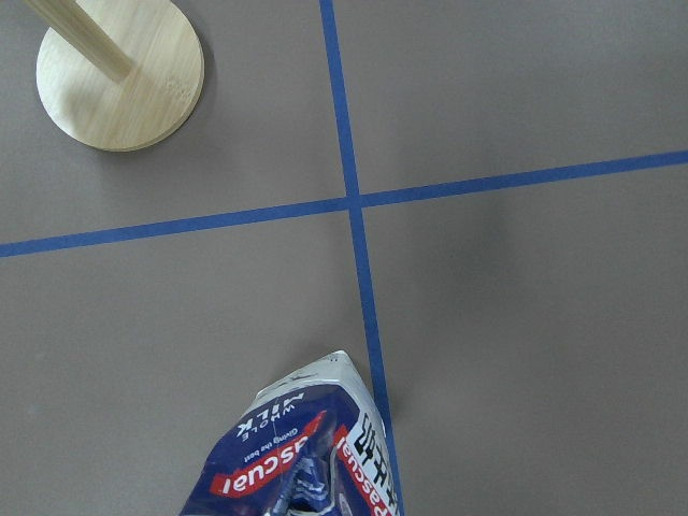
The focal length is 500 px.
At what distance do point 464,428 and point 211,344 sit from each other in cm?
19.9

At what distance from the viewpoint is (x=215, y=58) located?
38.8 cm

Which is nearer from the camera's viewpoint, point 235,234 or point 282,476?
point 282,476

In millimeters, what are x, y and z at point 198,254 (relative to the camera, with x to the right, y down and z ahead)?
(-111, -5, 379)

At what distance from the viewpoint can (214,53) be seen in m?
0.388

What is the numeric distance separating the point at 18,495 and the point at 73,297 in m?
0.153

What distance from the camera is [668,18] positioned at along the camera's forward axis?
1.258 ft

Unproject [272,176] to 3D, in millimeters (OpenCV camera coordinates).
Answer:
(-55, -64, 382)

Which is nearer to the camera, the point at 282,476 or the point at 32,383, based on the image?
the point at 282,476

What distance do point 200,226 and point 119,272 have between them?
0.070 m

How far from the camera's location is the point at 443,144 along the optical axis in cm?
38.1

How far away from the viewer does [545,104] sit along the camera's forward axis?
381 millimetres

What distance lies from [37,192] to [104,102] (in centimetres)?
8.8

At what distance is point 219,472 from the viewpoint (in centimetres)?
21.7

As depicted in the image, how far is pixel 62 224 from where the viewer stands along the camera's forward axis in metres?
0.383

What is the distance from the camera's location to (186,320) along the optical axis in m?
0.377

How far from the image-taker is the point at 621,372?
0.369 meters

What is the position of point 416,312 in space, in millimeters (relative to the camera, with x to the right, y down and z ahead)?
(54, 38, 374)

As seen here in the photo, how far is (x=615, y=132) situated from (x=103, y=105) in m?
0.386

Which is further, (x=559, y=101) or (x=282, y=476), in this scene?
(x=559, y=101)

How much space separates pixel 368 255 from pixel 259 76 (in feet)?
0.530
